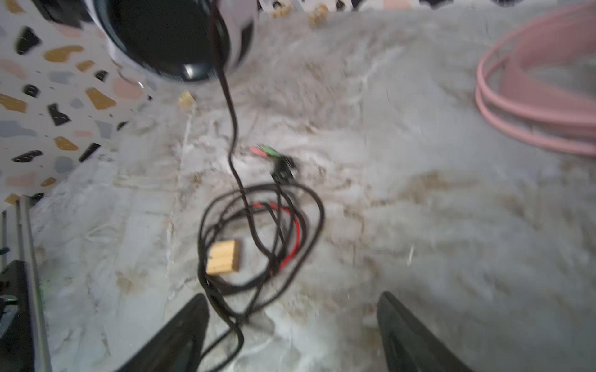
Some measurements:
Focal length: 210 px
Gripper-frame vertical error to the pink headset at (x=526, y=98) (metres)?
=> 0.067 m up
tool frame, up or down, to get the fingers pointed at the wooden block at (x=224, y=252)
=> down
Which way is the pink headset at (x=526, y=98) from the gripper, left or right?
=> right
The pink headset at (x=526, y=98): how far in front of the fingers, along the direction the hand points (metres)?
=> 0.140 m
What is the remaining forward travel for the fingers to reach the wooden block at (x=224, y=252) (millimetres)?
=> 111 mm
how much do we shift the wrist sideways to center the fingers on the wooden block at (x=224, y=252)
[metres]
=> 0.072 m left
